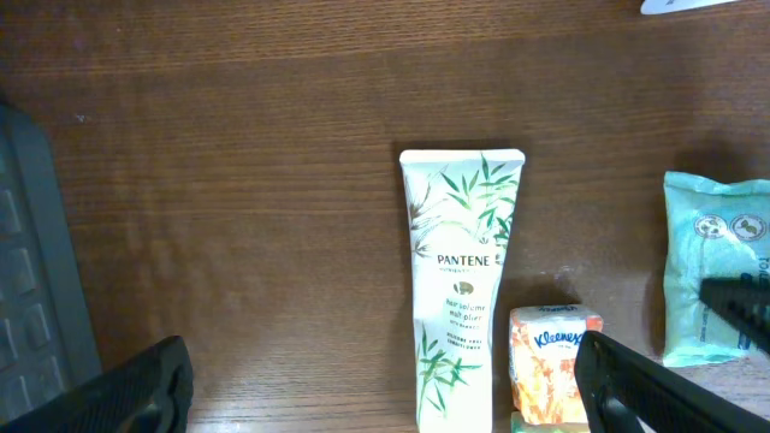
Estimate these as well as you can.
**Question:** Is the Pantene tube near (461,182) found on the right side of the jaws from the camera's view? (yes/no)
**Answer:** Yes

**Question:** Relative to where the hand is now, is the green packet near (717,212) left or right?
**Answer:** Right

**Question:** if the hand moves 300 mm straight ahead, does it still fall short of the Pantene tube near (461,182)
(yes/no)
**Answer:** No

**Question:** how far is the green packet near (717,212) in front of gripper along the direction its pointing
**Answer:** 125 mm

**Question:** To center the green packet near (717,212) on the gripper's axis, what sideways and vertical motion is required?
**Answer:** Right: 186 mm and down: 20 mm

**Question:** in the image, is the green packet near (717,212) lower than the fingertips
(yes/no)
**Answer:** No

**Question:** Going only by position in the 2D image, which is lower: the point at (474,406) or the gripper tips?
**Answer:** The point at (474,406)

